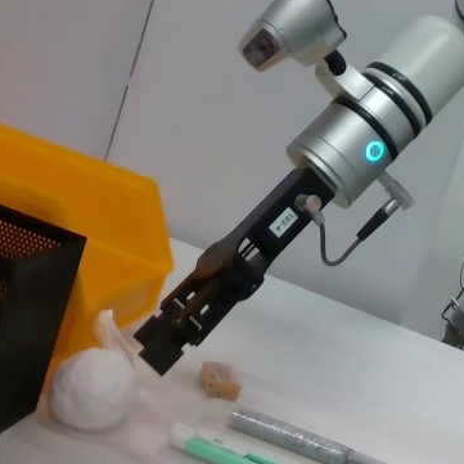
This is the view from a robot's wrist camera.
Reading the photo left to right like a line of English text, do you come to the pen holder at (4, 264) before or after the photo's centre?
before

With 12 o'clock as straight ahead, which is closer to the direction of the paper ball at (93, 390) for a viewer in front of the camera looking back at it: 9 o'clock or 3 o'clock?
3 o'clock

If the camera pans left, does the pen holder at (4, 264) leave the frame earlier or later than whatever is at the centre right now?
later

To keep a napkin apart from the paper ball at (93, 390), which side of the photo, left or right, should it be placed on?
right

